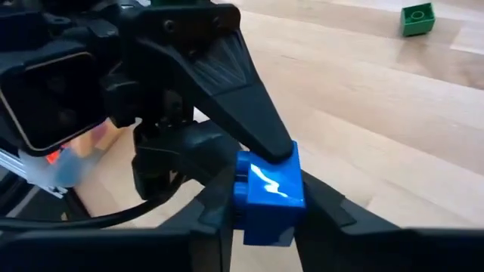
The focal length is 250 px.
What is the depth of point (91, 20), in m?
0.14
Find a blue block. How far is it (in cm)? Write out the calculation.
Location: (269, 198)
Endpoints: (233, 195), (303, 192)
Size in the image = sqrt((303 - 233)^2 + (195 - 192)^2) = 70 px
True size ≈ 2.3 cm
Distance from the camera = focal length * true size / size in the image = 250 * 2.3 / 70 = 8.2 cm
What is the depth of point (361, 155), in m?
0.29
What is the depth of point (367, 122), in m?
0.30
